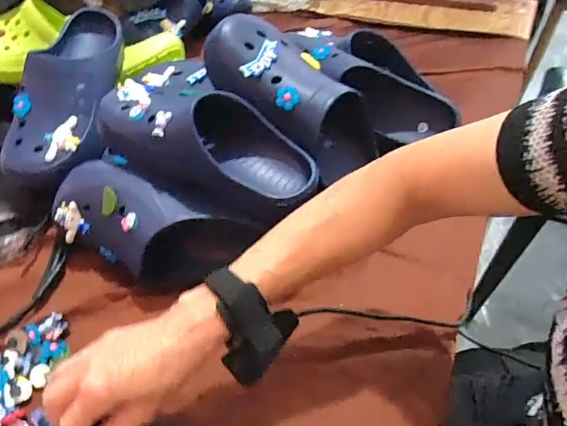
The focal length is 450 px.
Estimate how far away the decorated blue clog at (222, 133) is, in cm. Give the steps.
Edge pixels: (126, 80), (284, 216)
Physical size ~ 23.0 cm
Size in the image = sqrt((284 - 126)**2 + (216 - 80)**2) = 208 px
Distance = focal length * physical size / size in the image = 450 * 23.0 / 208 = 49.8 cm
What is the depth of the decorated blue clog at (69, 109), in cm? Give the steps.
Edge pixels: (91, 7), (44, 189)
Physical size ~ 24.9 cm
Size in the image = sqrt((91 - 44)**2 + (189 - 7)**2) = 188 px
Distance = focal length * physical size / size in the image = 450 * 24.9 / 188 = 59.6 cm
